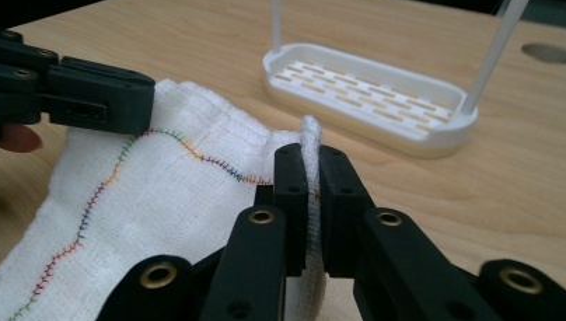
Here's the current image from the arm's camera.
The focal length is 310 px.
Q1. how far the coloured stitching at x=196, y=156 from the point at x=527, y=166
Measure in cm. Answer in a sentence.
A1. They're about 21.1 centimeters apart.

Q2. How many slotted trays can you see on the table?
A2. There is one slotted tray on the table.

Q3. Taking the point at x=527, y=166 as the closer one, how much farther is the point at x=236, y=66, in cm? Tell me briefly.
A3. Around 10.0 centimeters, I think.

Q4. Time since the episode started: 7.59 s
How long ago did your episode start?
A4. The episode started 7.59 seconds ago.

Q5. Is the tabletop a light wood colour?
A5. Yes, it is.

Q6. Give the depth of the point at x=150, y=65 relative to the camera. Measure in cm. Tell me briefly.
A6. About 30.4 centimeters.

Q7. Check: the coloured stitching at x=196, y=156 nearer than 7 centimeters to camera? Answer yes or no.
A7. no

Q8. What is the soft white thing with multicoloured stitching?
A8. A white cloth.

